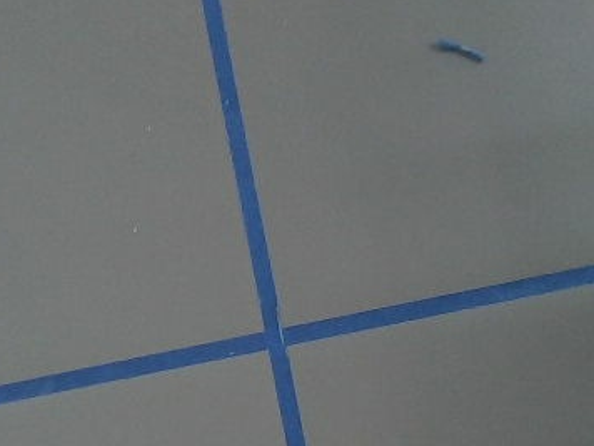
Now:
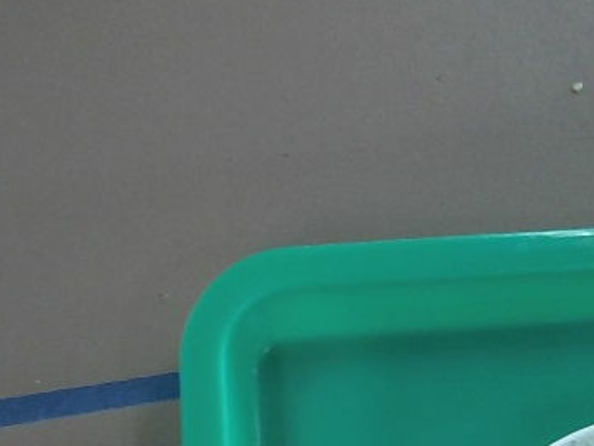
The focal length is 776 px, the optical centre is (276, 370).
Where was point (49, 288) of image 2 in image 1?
[565, 199]
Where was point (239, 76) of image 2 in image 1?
out of view
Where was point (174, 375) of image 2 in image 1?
out of view
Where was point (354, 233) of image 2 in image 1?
out of view
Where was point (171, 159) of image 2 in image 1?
out of view
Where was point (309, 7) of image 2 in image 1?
out of view
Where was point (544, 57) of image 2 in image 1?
out of view
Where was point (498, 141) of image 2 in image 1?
out of view
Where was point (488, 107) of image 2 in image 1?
out of view
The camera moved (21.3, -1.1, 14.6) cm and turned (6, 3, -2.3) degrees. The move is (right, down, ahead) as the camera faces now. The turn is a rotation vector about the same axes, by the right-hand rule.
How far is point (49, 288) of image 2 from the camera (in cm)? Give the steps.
Match in image 1: (565, 199)
Lens distortion: small
Corrected for the turn = (565, 199) rotated by (-6, -3, 2.3) degrees = (520, 295)
Parallax in x = 520 - 49 = 471 px
Pixels from centre = 520 - 276 = 244 px
Depth = (focal length * move right - pixels from centre * move ahead) / parallax = (776 * 21.3 - 244 * 14.6) / 471 = (16528.8 - 3562.4) / 471 = 12966.4 / 471 = 27.5 cm
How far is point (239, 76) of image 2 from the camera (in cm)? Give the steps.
Match in image 1: out of view, so can't triangulate
Estimated depth ~ 29.6 cm
